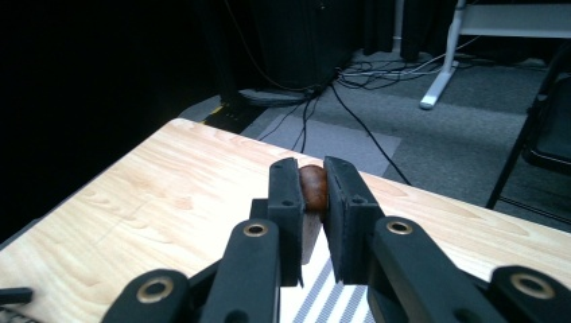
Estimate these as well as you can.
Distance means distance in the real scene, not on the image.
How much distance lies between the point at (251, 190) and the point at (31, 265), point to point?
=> Roughly 36.3 cm.
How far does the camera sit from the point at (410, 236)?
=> Roughly 6.6 cm.
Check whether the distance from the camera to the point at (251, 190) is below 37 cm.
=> No.
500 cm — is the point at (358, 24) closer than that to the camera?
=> Yes.
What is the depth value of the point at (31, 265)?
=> Roughly 45.7 cm.
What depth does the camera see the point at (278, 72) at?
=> Roughly 173.3 cm.
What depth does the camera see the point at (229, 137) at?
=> Roughly 60.2 cm.
